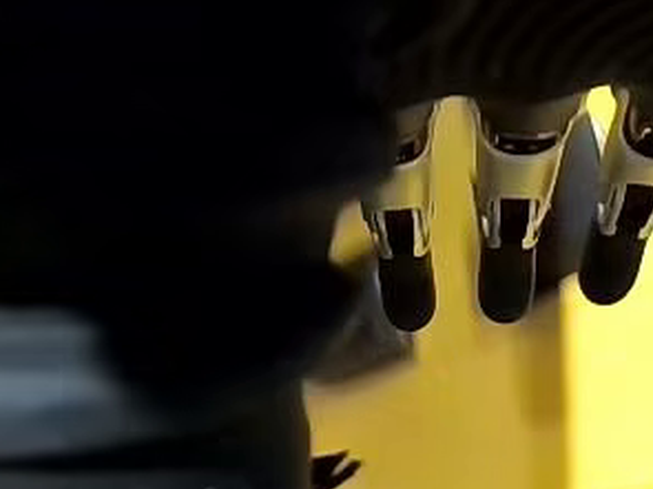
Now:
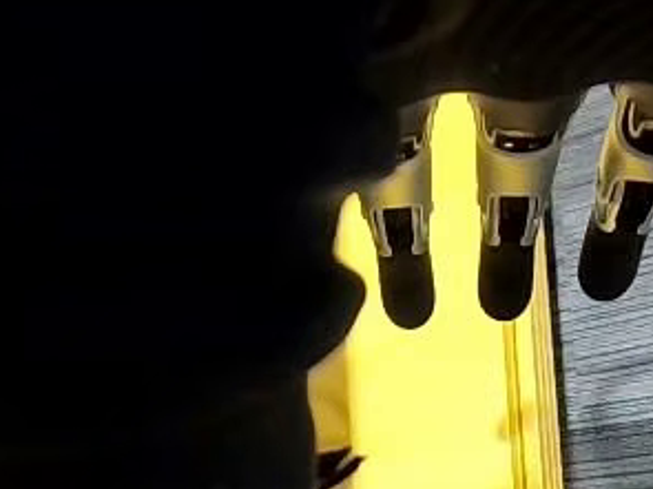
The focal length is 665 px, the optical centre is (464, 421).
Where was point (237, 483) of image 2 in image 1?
on the gripper
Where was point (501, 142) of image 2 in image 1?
on the gripper
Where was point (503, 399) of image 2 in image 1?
out of view
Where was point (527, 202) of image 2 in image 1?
on the gripper
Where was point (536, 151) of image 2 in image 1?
on the gripper
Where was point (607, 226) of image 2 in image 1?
on the gripper
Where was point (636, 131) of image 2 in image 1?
on the gripper
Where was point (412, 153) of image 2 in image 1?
on the gripper
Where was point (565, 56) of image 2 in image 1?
on the gripper
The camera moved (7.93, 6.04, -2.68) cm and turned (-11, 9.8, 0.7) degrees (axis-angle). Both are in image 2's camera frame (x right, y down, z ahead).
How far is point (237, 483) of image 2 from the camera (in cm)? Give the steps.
In image 1: it moves with the camera, so can't triangulate
Depth by eye ≈ 6.2 cm
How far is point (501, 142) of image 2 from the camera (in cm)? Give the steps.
In image 1: it moves with the camera, so can't triangulate
Depth by eye ≈ 11.7 cm
